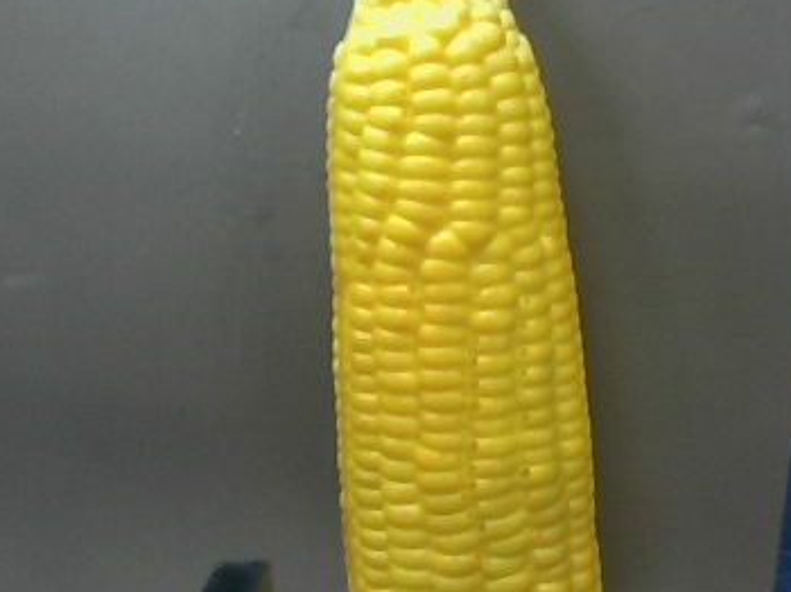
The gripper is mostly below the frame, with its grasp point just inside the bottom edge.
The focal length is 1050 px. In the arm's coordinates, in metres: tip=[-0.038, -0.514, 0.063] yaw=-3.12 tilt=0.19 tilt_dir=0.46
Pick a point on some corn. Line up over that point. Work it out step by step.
Corn: at (464, 441)
Going straight down, the gripper lands at: (601, 481)
Offset right in the image ≈ -0.023 m
Offset up in the image ≈ 0.013 m
Image right, in the arm's axes = (cos(yaw), sin(yaw)) = (cos(-3.12), sin(-3.12)) = (-1.000, -0.022)
Image up, in the arm's axes = (-sin(yaw), cos(yaw)) = (0.022, -1.000)
Move = offset right × image right + offset up × image up = -0.023 × (-1.000, -0.022) + 0.013 × (0.022, -1.000) = (0.023, -0.012) m
New position = tip + move = (-0.038, -0.514) + (0.023, -0.012) = (-0.015, -0.526) m
Distance to move = √(0.023² + (-0.012)²) = 0.026 m
Already lined up (within 0.02 m)? 0.026 ≥ 0.02, so no
